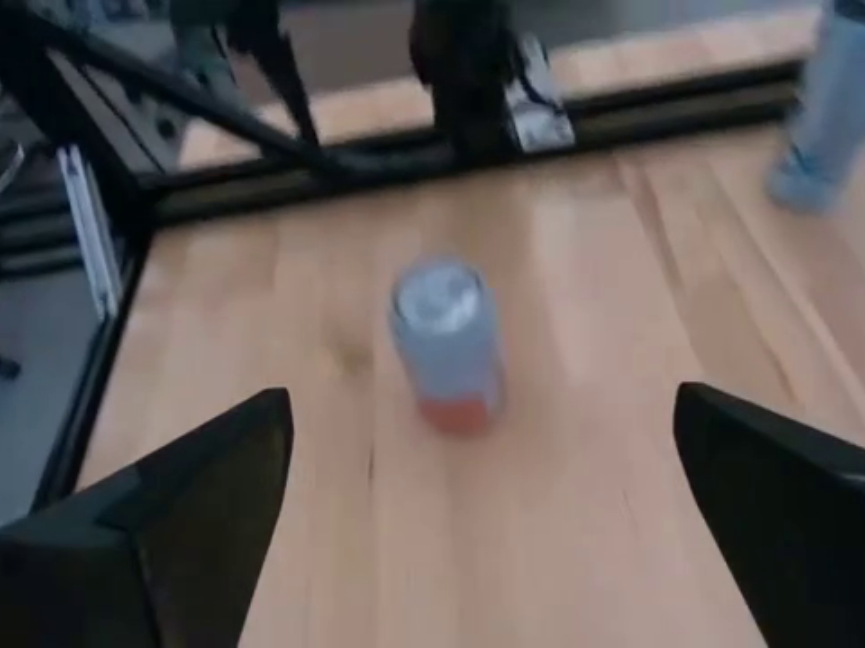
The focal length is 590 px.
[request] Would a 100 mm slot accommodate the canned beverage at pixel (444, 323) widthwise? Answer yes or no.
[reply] yes
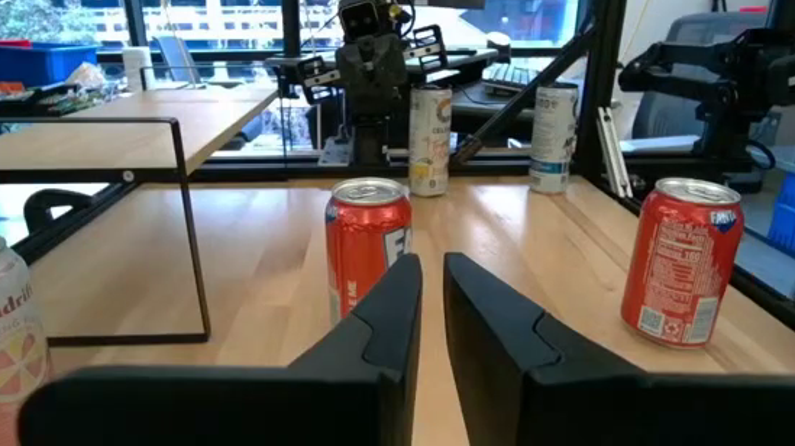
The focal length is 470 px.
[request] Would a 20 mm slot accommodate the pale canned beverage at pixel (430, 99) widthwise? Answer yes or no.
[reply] no
